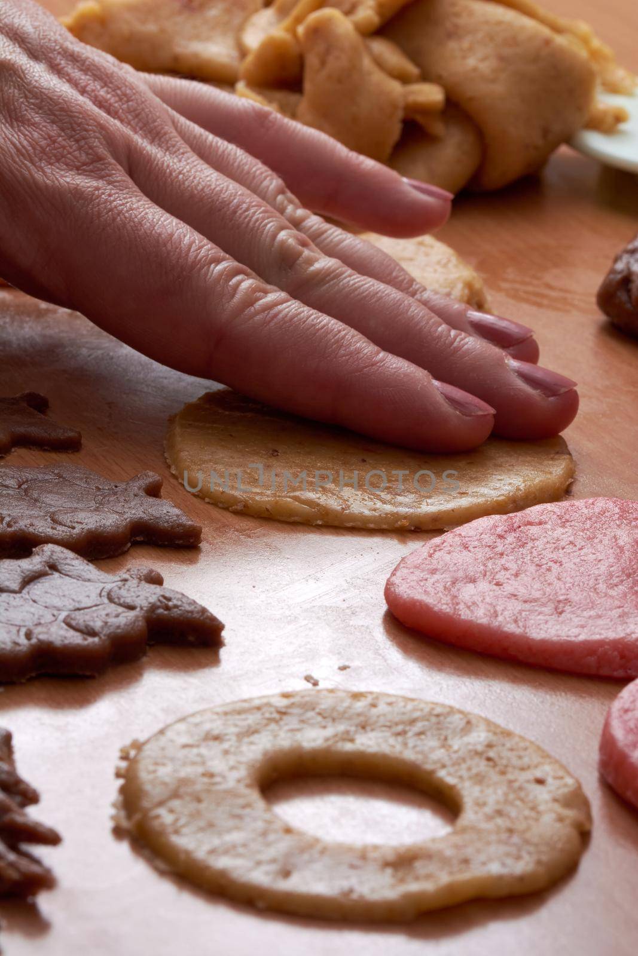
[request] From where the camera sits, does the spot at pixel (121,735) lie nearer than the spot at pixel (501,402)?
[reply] Yes.
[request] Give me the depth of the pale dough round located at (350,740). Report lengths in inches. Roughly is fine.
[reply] Close to 12 inches.
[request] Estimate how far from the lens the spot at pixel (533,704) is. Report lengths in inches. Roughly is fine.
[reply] The camera is 12 inches from the spot at pixel (533,704).
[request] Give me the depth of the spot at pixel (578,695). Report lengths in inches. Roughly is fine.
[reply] About 13 inches from the camera.
